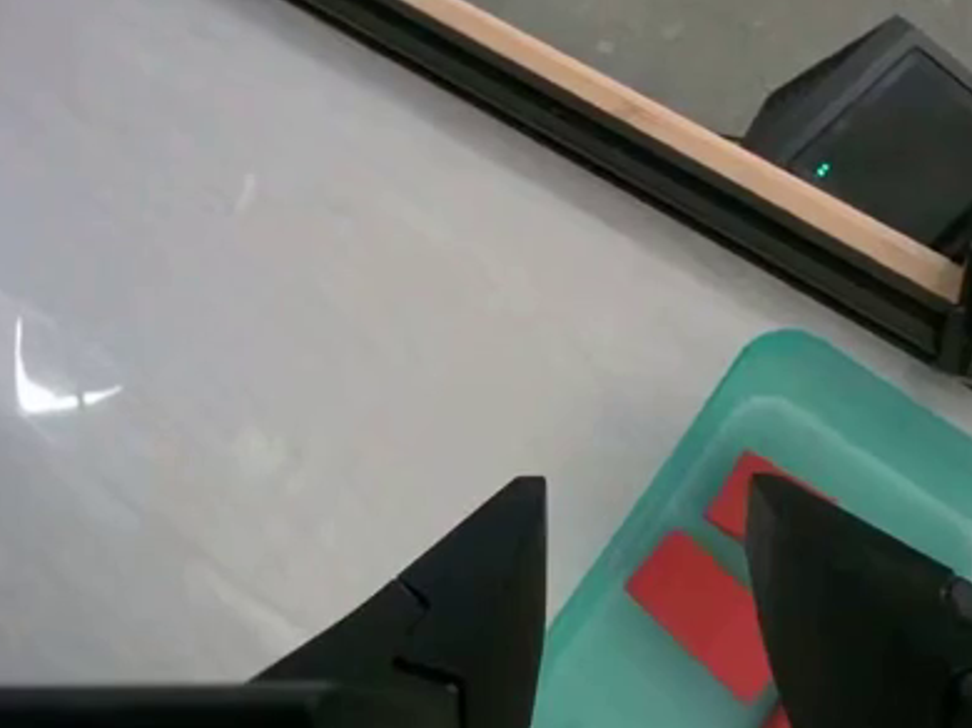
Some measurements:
tool tip to the green tray located at (x=920, y=499): 249 millimeters
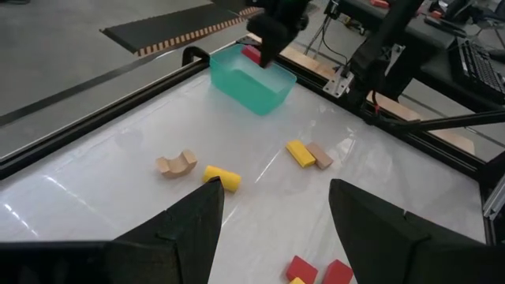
tool tip to the tan arched block located at (x=177, y=164): 348 millimeters
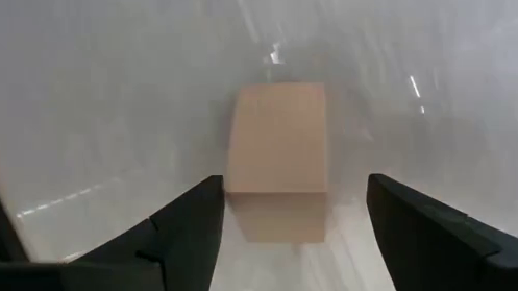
tool tip to the pale tan block: 18 millimeters
